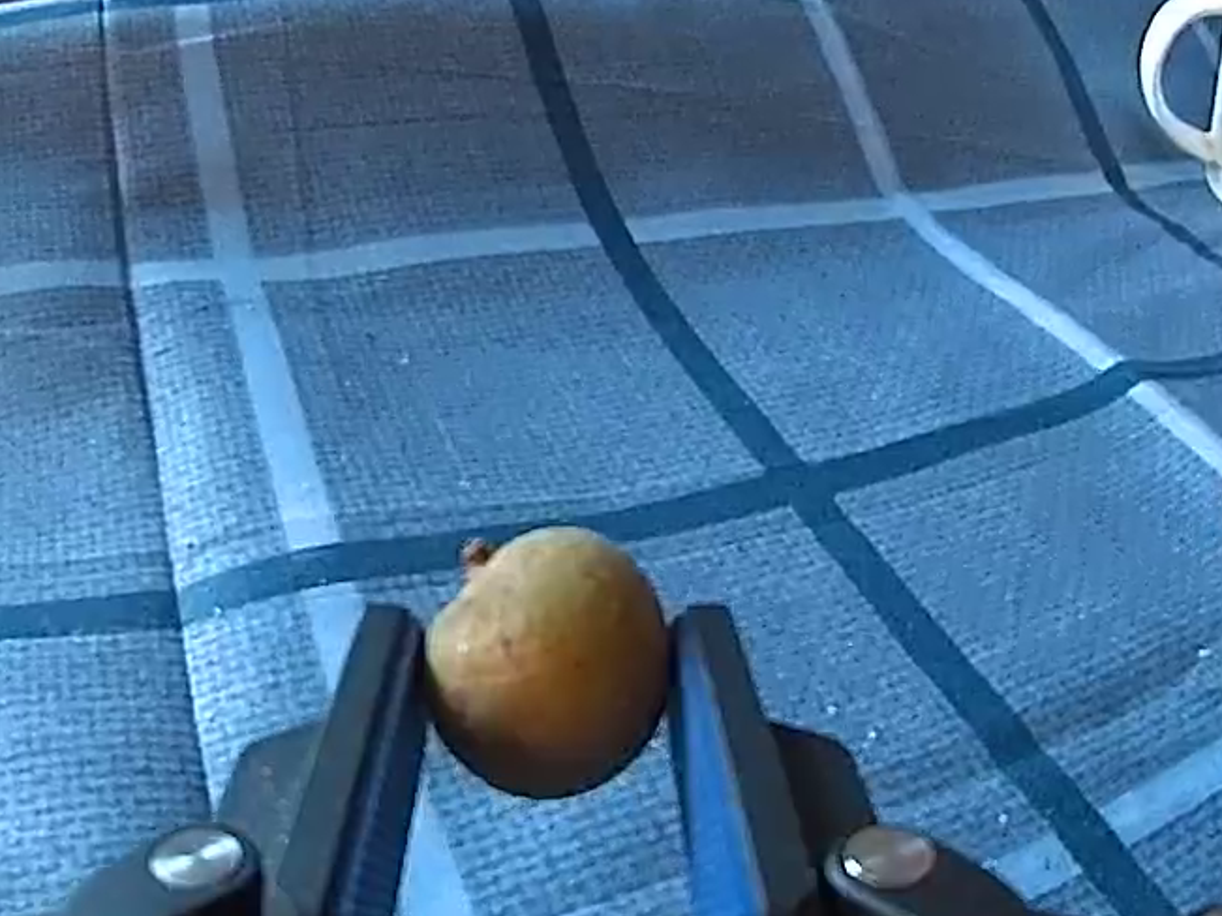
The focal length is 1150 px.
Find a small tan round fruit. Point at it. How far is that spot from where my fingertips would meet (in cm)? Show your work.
Where the fingertips would meet: at (541, 649), depth: about 13.1 cm
Small tan round fruit: at (550, 644), depth: about 10.6 cm
Ahead = object depth - fingertip depth = 10.6 - 13.1 = -2.5 cm
Right of the fingertips: about 0.1 cm
Down from the fingertips: about -0.7 cm
Straight-line distance = sqrt(ahead^2 + right^2 + down^2) = sqrt((-2.5)^2 + 0.1^2 + (-0.7)^2) = 2.6 cm
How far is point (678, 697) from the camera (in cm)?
10.9
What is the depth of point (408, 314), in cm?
28.6
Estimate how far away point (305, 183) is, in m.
0.307
